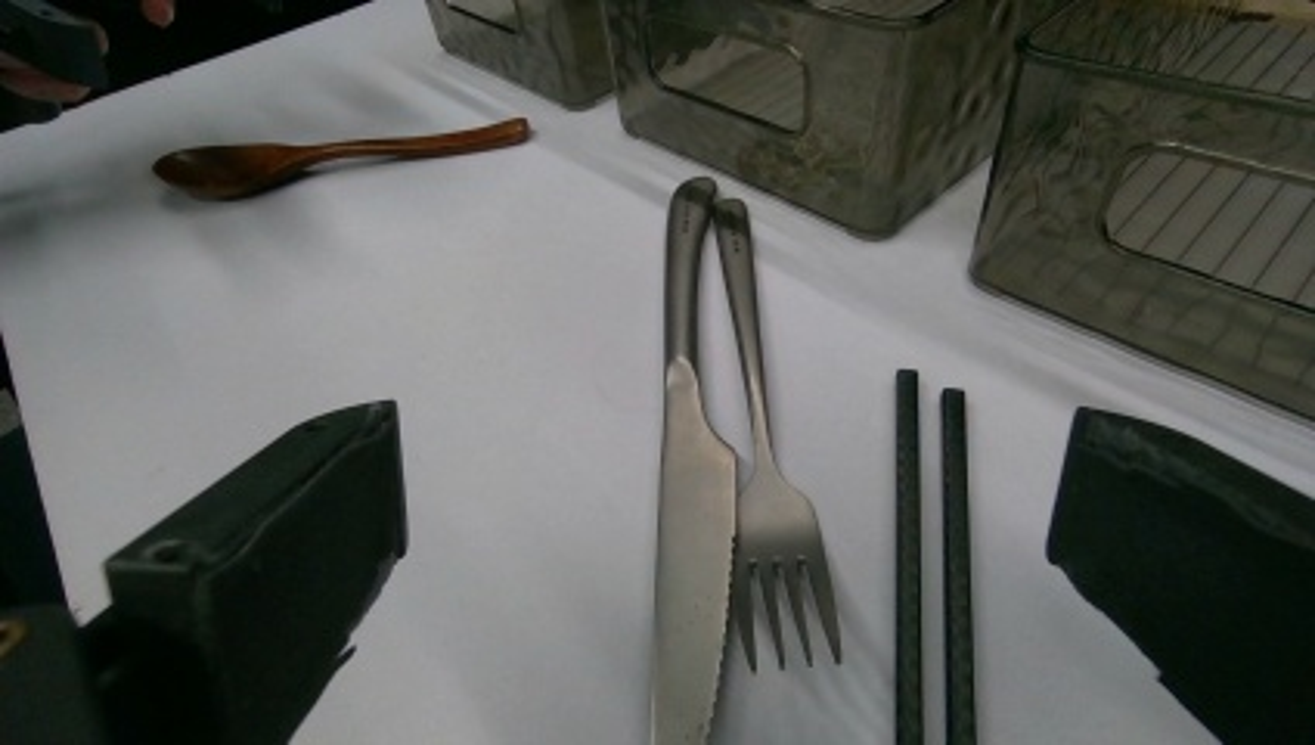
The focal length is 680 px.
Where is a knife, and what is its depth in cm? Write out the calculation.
Location: (696, 501)
Opposite edges: (662, 460), (734, 462)
Apparent size = sqrt((734 - 662)^2 + (462 - 460)^2) = 72 px
Real size ≈ 1.9 cm
Depth = focal length * real size / apparent size = 680 * 1.9 / 72 = 17.9 cm
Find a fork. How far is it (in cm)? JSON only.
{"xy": [780, 532], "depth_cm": 16.8}
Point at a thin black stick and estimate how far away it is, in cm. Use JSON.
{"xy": [959, 706], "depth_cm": 13.6}
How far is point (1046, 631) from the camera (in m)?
0.145
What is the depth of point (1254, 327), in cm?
16.6
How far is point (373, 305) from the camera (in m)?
0.260
